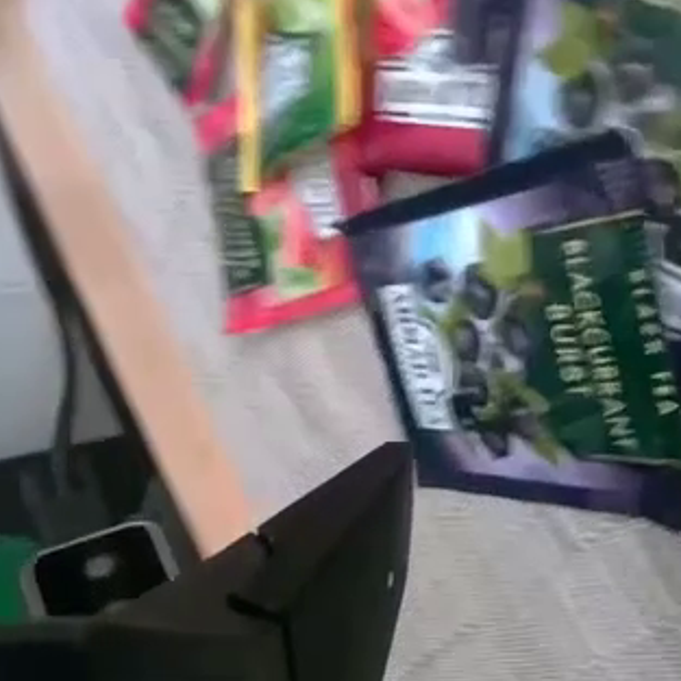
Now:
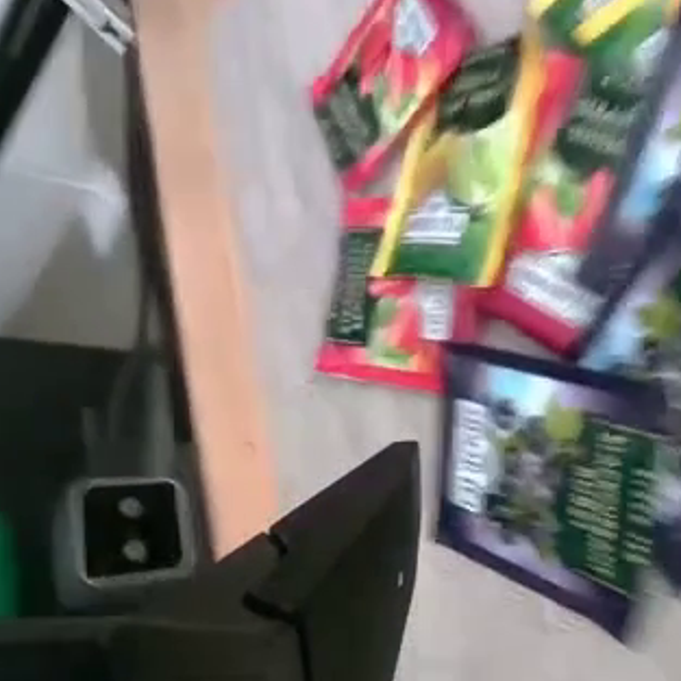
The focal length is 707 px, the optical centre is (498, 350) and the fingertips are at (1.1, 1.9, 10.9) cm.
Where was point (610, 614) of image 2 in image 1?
[656, 498]
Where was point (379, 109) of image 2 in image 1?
out of view
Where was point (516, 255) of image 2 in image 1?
[377, 68]
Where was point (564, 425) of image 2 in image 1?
[508, 259]
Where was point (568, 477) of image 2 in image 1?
[545, 328]
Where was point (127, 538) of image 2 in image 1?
[103, 600]
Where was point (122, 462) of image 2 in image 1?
[81, 518]
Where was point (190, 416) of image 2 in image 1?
[147, 449]
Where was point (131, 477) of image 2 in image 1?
[93, 532]
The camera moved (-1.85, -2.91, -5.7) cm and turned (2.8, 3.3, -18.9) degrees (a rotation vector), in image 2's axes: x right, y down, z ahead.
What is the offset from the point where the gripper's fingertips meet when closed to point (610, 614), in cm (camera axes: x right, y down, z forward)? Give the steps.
Same point in image 1: (656, 498)
Lens distortion: small
Without the rotation = (656, 498) rotated by (-2.8, -3.3, 18.9) degrees = (554, 569)
Shift in x = 554 - 610 = -56 px
Pixels from centre = 554 - 498 = 56 px
Depth = (focal length * move right - pixels from centre * move ahead) / shift = (707 * (-1.85) - 56 * (-5.7)) / (-56) = (-1307.95 - (-319.2)) / (-56) = -988.75 / (-56) = 17.7 cm
Right of the camera = (x - centre x) * depth / focal length = (610 - 498) * 17.7 / 707 = 2.8 cm
Down from the camera = (y - centre y) * depth / focal length = (614 - 350) * 17.7 / 707 = 6.6 cm
Offset = (right, down, depth) - fingertips = (2.8, 6.6, 17.7) - (1.1, 1.9, 10.9) = (1.7, 4.7, 6.8) cm
Between the fingers? no
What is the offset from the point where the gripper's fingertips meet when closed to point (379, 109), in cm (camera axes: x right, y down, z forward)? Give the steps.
Same point in image 1: out of view, so can't triangulate
Depth by eye: about 25.6 cm
Right of the camera = (x - centre x) * depth / focal length = (379 - 498) * 25.6 / 707 = -4.3 cm
Down from the camera = (y - centre y) * depth / focal length = (109 - 350) * 25.6 / 707 = -8.7 cm
Offset = (right, down, depth) - fingertips = (-4.3, -8.7, 25.6) - (1.1, 1.9, 10.9) = (-5.4, -10.6, 14.7) cm
Between the fingers? no
